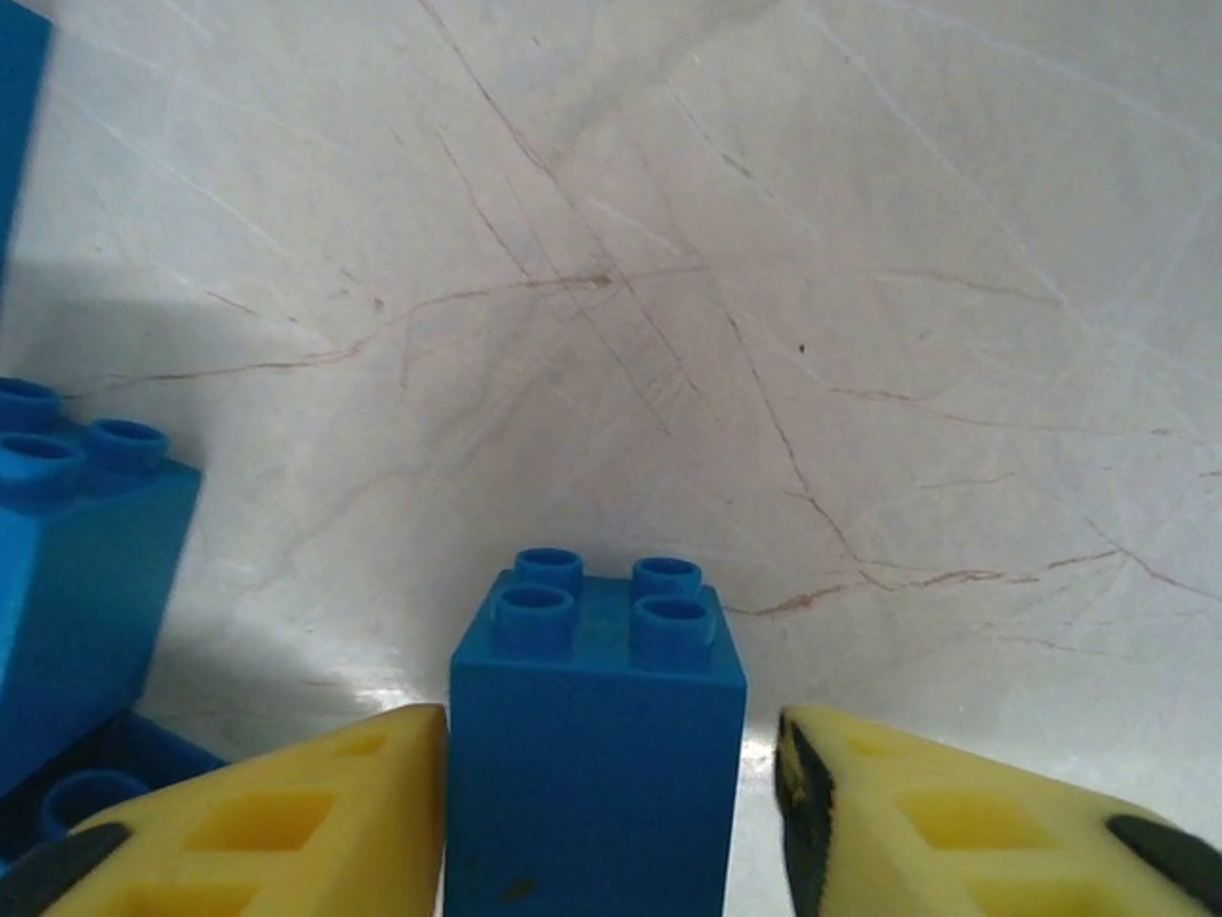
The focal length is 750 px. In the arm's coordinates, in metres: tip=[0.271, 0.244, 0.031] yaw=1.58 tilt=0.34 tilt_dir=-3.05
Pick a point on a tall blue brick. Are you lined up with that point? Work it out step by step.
Tall blue brick: at (592, 667)
Where the gripper would land: (614, 744)
Gap right in the picture ≈ -0.002 m
Gap up in the picture ≈ 0.015 m
Picture right, in the arm's axes = (cos(yaw), sin(yaw)) = (cos(1.58), sin(1.58)) = (-0.009, 1.000)
Picture up, in the arm's axes = (-sin(yaw), cos(yaw)) = (-1.000, -0.009)
Move = gap right × picture right + gap up × picture up = -0.002 × (-0.009, 1.000) + 0.015 × (-1.000, -0.009) = (-0.015, -0.002) m
New position = tip + move = (0.271, 0.244) + (-0.015, -0.002) = (0.256, 0.242) m
Length of the move = √((-0.015)² + (-0.002)²) = 0.015 m
Lined up (within 0.02 m)? 0.015 < 0.02, so yes
